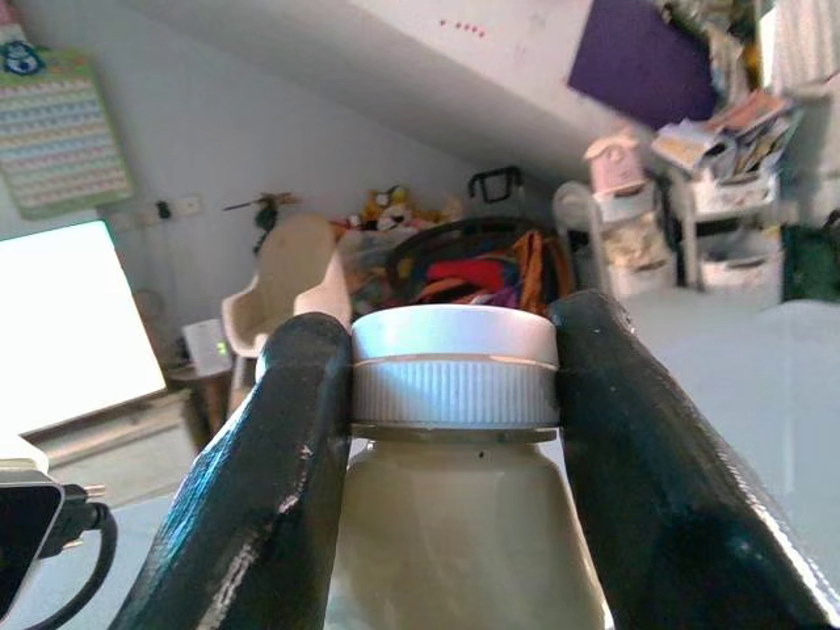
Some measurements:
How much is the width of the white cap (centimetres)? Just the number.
1.9
